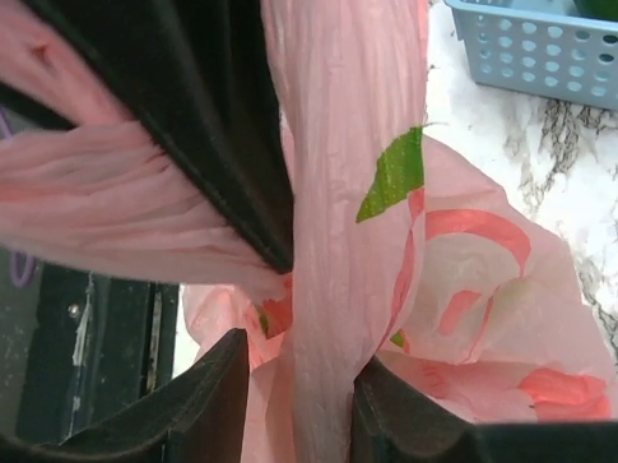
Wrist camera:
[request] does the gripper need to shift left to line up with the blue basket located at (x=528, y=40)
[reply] no
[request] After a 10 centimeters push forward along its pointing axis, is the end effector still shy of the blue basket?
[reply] yes
